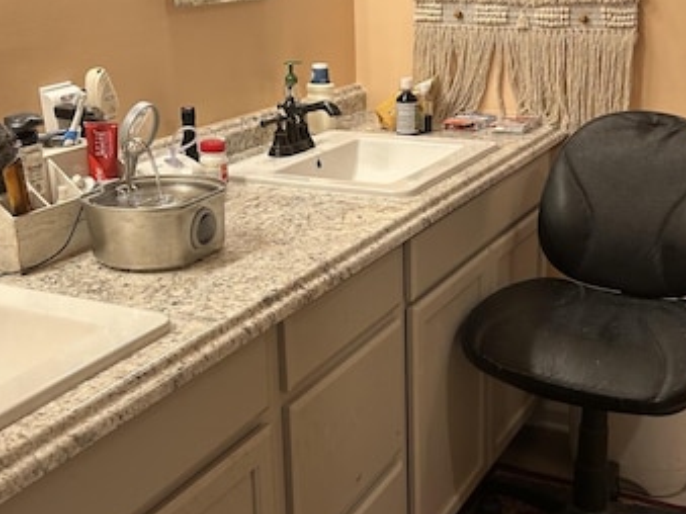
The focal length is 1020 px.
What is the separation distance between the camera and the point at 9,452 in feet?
3.53

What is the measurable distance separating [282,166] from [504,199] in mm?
546

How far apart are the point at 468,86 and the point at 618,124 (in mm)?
578

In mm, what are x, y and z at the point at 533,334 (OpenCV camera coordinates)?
(407, 166, 2175)

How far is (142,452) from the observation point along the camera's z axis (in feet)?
4.19

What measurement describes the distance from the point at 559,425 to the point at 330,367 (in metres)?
1.43

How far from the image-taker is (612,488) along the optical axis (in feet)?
8.15

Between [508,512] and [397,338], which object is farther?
[508,512]

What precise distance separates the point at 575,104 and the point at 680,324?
2.48 ft

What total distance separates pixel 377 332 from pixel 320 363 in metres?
0.22

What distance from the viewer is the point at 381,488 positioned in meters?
1.99

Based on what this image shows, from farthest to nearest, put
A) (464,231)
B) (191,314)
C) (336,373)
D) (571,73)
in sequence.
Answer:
1. (571,73)
2. (464,231)
3. (336,373)
4. (191,314)

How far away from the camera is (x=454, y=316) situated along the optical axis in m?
2.25

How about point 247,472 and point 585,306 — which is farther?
point 585,306

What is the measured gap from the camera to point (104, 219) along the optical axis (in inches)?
63.3

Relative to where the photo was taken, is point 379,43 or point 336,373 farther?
point 379,43

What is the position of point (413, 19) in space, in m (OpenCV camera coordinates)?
(0.20, -0.67, 2.87)

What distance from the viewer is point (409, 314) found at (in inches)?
79.6

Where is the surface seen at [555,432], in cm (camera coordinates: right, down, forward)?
(62, 51, 297)

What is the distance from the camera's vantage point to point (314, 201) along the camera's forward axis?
6.73ft

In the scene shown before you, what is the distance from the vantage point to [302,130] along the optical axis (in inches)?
96.8

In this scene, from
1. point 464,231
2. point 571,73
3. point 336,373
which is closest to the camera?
point 336,373

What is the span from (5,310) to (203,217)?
343mm
